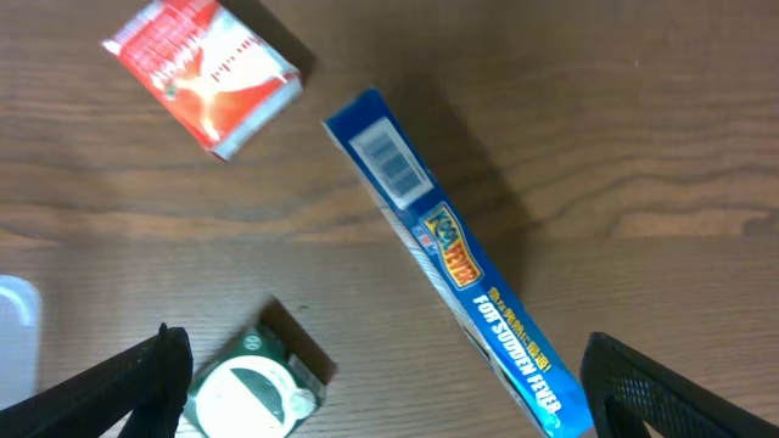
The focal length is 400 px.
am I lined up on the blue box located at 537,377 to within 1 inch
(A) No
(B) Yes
(A) No

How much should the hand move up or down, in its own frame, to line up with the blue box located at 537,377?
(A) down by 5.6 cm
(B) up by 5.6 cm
(A) down by 5.6 cm

